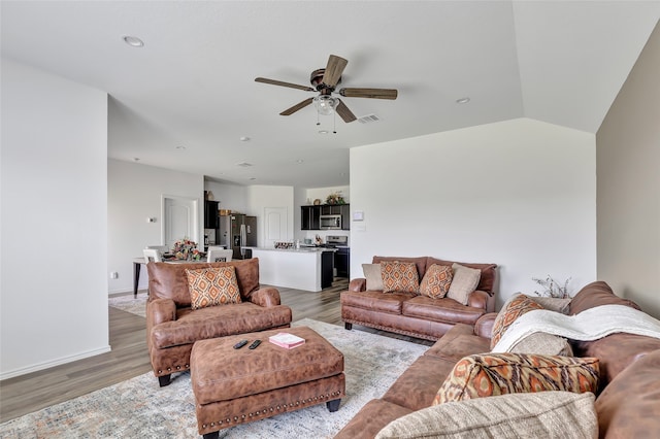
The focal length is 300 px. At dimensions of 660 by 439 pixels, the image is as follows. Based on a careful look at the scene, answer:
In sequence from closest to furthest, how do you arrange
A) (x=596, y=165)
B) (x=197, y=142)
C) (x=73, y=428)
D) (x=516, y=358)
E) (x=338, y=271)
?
(x=516, y=358)
(x=73, y=428)
(x=596, y=165)
(x=197, y=142)
(x=338, y=271)

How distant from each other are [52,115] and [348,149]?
390 centimetres

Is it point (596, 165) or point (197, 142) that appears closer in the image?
point (596, 165)

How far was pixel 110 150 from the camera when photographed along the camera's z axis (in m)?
5.26

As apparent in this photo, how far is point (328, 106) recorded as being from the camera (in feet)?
8.93

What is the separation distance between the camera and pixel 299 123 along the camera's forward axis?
400 centimetres

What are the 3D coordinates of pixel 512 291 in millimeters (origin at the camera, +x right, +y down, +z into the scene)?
(2338, 920, 3898)

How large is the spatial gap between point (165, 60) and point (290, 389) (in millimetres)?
2723

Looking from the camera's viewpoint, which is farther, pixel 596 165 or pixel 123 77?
pixel 596 165

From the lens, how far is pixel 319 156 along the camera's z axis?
5.83 m

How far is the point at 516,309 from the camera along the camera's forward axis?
1.78m

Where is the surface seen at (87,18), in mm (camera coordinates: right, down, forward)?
(-1633, -1356, 2041)

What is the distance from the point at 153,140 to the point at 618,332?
18.2 ft

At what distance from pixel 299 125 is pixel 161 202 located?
172 inches

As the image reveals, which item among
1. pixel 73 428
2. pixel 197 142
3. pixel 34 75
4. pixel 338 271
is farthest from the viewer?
pixel 338 271

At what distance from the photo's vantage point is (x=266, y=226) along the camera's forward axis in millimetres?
9500

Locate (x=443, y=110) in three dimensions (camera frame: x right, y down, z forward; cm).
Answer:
(135, -129, 361)

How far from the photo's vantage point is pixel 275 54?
2.43 m

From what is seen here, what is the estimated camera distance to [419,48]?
237 cm

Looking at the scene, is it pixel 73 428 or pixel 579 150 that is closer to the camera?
pixel 73 428

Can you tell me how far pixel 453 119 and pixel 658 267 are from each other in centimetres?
266

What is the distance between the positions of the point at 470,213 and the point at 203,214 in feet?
20.6

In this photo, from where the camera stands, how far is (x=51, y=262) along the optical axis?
2.81 m
